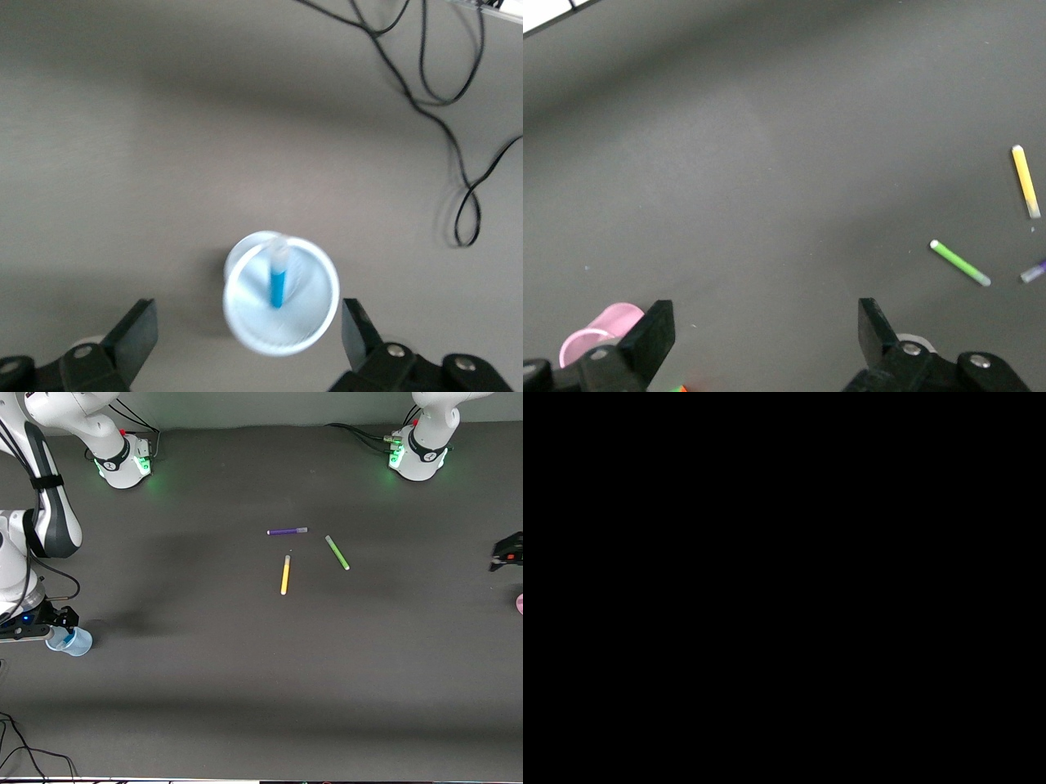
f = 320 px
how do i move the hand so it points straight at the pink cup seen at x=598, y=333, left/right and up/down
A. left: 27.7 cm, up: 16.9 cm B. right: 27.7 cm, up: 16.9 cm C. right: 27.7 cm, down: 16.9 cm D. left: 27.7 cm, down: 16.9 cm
D. left: 27.7 cm, down: 16.9 cm

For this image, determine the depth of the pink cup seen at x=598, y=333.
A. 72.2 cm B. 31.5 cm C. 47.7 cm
C. 47.7 cm

